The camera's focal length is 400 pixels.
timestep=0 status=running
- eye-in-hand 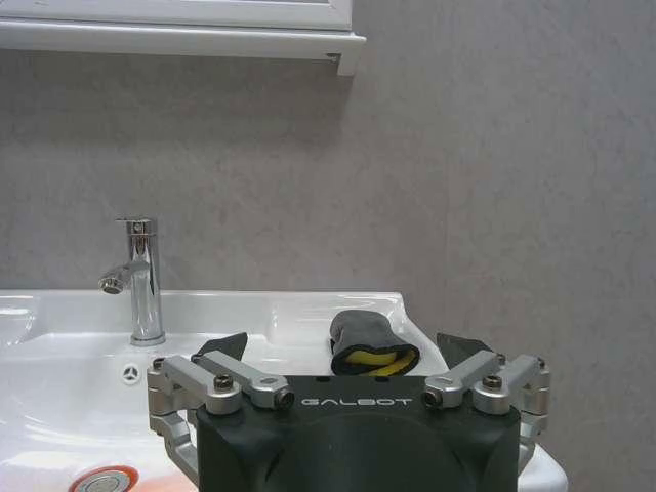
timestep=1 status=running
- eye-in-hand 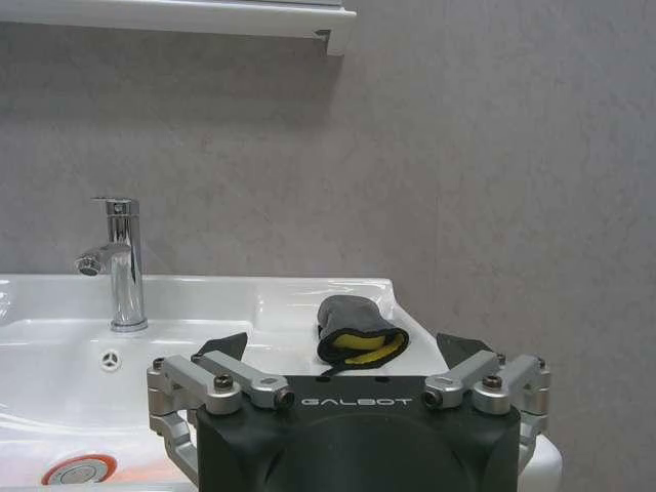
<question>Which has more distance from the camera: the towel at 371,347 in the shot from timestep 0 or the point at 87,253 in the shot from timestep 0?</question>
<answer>The point at 87,253 in the shot from timestep 0 is the farther one.</answer>
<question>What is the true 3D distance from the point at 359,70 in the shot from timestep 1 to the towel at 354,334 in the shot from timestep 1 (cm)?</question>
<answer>43.0cm</answer>
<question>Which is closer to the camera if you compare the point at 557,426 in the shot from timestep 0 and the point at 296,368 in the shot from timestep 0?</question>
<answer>The point at 296,368 in the shot from timestep 0 is closest.</answer>
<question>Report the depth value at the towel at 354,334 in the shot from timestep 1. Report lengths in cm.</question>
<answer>Approximately 45.6cm.</answer>
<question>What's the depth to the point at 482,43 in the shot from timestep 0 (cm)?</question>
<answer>Estimated at 66.3cm.</answer>
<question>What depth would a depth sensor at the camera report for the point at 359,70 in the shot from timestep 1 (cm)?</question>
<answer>Its depth is about 64.2cm.</answer>
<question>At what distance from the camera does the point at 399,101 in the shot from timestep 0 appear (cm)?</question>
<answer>Approximately 66.4cm.</answer>
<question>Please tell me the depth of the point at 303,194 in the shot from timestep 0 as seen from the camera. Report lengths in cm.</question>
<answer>It's roughly 66.8cm from the lens.</answer>
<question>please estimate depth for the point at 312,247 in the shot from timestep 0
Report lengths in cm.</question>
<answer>It's 67.6cm away.</answer>
